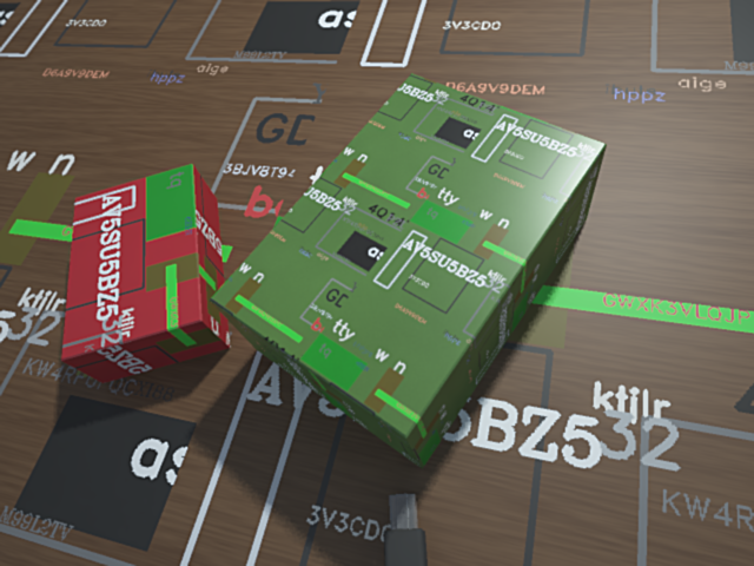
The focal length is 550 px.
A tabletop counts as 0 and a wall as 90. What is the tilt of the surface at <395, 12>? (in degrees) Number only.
0
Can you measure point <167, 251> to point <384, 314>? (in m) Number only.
0.144
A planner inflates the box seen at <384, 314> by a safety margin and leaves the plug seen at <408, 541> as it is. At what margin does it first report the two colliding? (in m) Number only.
0.013
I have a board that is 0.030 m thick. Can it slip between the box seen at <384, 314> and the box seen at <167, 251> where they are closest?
No.
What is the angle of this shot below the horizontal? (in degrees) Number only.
59
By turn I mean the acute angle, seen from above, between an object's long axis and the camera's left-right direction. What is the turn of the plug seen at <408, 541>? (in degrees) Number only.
88
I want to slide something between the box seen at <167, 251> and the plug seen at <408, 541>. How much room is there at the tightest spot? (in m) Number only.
0.125
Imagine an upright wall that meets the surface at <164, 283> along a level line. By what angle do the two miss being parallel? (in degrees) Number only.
90
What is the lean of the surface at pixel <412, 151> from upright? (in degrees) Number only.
90
